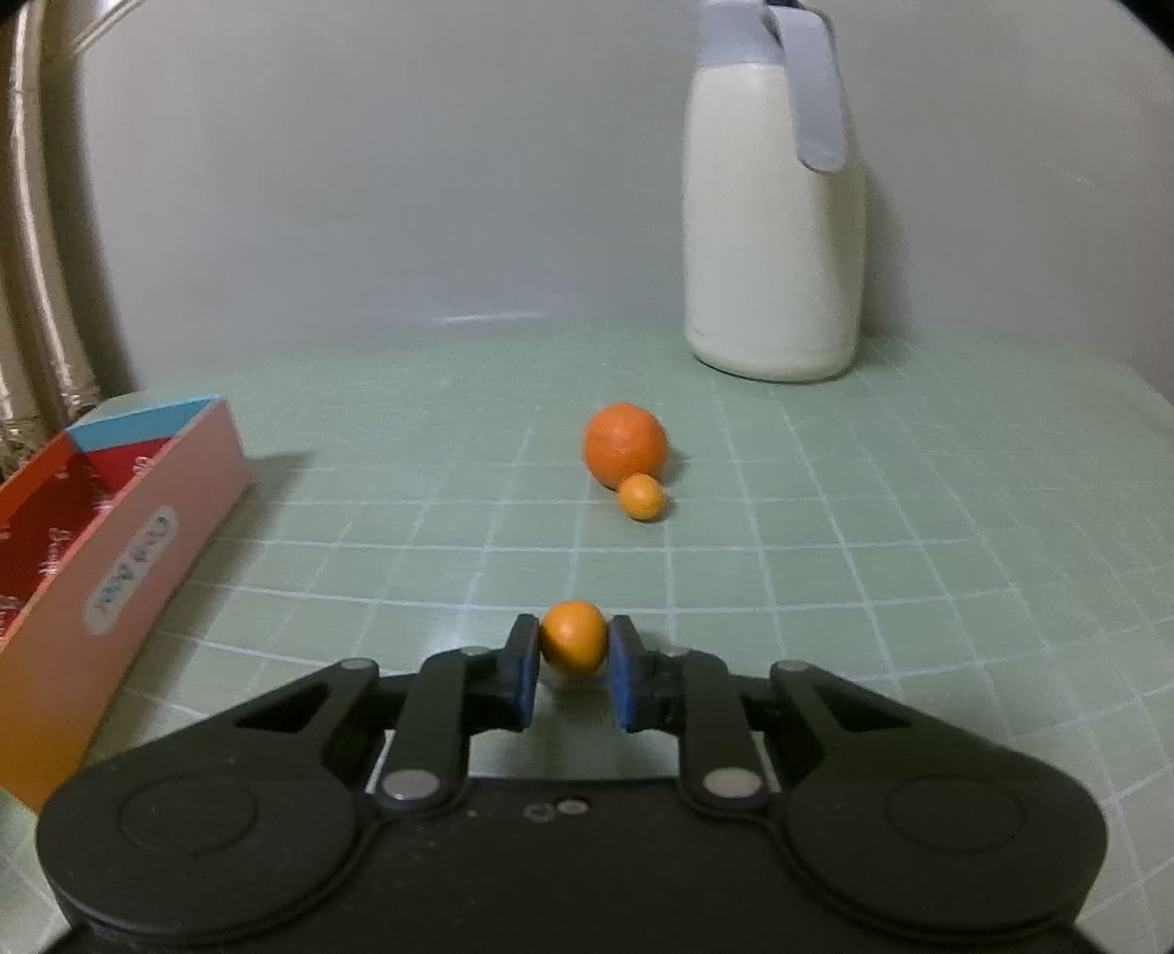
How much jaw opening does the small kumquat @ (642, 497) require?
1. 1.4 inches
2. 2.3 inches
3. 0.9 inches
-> 3. 0.9 inches
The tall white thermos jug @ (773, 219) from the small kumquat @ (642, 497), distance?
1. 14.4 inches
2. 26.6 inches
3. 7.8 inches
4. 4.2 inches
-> 3. 7.8 inches
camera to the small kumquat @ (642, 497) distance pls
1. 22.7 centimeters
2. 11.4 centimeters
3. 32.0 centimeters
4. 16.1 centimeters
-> 1. 22.7 centimeters
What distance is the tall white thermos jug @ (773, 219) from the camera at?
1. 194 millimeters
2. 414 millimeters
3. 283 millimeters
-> 3. 283 millimeters
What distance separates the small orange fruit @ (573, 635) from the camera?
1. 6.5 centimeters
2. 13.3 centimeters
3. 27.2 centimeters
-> 2. 13.3 centimeters
